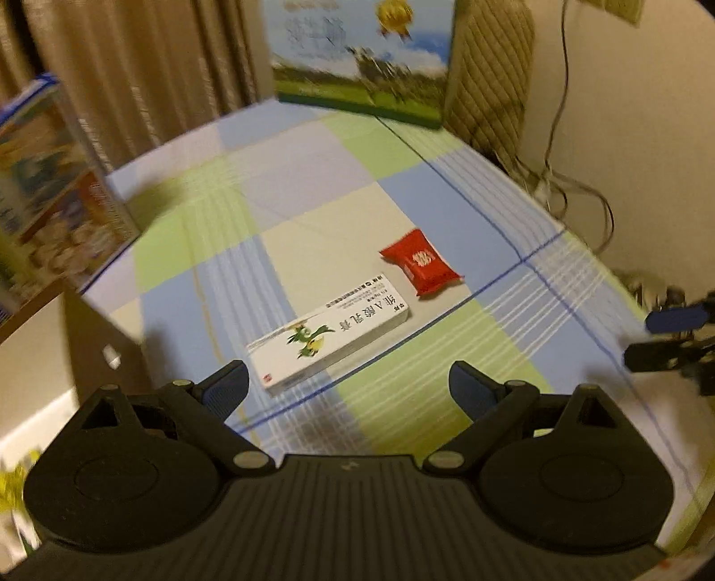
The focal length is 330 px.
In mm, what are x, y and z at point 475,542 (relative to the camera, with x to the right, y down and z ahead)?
(20, 41, 38)

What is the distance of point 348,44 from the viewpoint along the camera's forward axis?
363mm

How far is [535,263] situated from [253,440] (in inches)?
12.11

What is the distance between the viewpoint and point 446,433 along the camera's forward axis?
0.225 metres

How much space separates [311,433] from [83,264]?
12.03 inches

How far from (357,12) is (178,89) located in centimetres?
112.9

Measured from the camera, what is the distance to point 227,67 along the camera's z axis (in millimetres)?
1023

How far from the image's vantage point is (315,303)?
0.289 m

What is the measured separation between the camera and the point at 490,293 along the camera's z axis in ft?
0.944

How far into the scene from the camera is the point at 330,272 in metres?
0.306

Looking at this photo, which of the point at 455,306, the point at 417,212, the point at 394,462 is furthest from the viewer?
the point at 417,212

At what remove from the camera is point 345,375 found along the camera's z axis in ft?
0.833

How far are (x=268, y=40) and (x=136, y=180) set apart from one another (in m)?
0.289

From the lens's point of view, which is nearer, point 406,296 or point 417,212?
point 406,296

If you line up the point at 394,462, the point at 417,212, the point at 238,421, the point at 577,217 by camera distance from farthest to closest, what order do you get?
1. the point at 577,217
2. the point at 417,212
3. the point at 238,421
4. the point at 394,462

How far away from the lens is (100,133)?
38.27 inches

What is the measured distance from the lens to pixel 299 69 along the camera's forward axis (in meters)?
0.424

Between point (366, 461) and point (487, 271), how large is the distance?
275mm

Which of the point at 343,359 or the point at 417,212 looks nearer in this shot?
the point at 343,359

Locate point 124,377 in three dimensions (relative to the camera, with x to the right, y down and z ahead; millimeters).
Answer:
(-167, 70, 200)

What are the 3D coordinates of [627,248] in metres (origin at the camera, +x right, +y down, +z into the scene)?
(0.690, -0.087, 0.610)

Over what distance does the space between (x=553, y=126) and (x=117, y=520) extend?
0.950m

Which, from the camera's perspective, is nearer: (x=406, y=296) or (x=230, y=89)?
(x=406, y=296)
